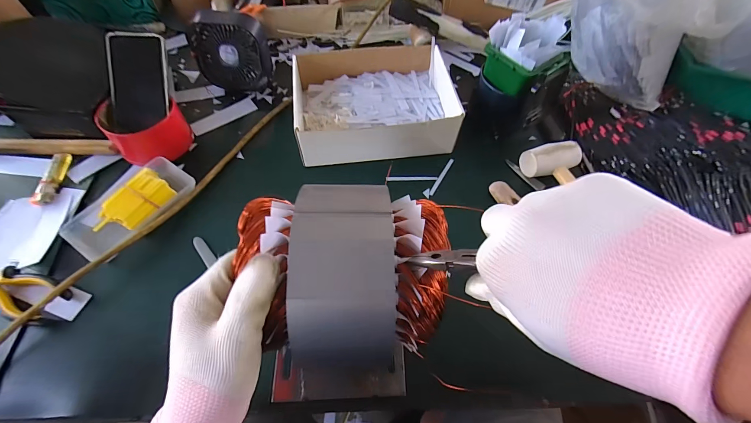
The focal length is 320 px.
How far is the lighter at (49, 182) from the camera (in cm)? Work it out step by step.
Endpoints: (66, 153), (39, 204)
Actual span ≈ 8.4 cm
Span in pixels = √((66 − 39)² + (204 − 153)²) = 58 px
Distance = focal length × actual span ÷ span in pixels = 320 × 8.4 ÷ 58 = 46.3 cm
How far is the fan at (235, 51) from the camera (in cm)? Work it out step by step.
Endpoints: (191, 50), (270, 51)
Actual span ≈ 13.5 cm
Span in pixels = √((270 − 191)² + (51 − 50)²) = 79 px
Distance = focal length × actual span ÷ span in pixels = 320 × 13.5 ÷ 79 = 54.7 cm
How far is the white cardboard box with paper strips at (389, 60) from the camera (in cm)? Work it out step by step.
Endpoints: (292, 116), (460, 100)
Actual span ≈ 27.3 cm
Span in pixels = √((460 − 292)² + (116 − 100)²) = 169 px
Distance = focal length × actual span ÷ span in pixels = 320 × 27.3 ÷ 169 = 51.7 cm
